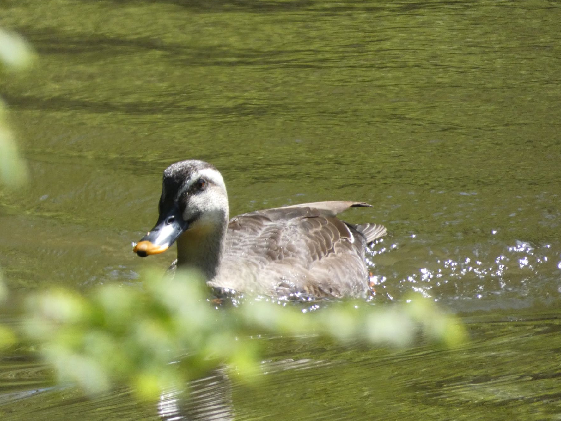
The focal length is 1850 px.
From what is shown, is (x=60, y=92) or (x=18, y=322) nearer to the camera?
(x=18, y=322)

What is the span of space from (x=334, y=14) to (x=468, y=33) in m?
2.22

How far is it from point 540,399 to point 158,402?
1885 mm

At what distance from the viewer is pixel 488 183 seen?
17.6 m

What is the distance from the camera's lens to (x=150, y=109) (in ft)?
68.0

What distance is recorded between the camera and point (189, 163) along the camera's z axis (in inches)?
547

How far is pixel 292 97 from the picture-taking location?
2085 cm

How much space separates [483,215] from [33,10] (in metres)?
11.0

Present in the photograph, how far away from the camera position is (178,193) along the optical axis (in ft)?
44.1

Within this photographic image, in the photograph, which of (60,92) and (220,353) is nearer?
(220,353)

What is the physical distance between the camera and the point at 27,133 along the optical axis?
783 inches

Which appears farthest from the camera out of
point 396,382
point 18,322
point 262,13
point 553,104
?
point 262,13

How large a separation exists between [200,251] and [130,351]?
34.6 feet

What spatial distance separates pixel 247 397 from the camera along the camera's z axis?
350 inches

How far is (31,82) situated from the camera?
2240cm

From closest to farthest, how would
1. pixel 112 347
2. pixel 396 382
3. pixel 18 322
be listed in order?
1. pixel 112 347
2. pixel 396 382
3. pixel 18 322

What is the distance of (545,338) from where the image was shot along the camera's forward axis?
10.4m

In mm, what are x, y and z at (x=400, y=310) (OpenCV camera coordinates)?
(311, 257, 4785)

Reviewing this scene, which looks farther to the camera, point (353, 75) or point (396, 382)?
point (353, 75)

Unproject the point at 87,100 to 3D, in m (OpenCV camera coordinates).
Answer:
(-2.22, -1.26, 21.28)

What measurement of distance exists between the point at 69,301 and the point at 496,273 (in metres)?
11.5

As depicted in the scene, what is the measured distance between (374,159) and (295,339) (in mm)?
7599

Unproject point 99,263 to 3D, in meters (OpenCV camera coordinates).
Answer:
(-1.57, 0.46, 16.06)
